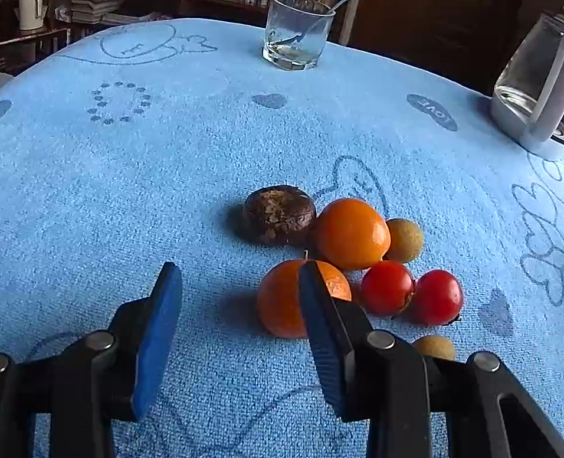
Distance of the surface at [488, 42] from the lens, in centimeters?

147.1 cm

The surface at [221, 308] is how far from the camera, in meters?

0.161 m

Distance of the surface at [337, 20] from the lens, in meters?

1.527 m

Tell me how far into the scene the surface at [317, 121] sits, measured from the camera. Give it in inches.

11.6 in

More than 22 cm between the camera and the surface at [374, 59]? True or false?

true

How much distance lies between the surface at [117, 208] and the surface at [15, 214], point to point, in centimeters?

5.8 cm

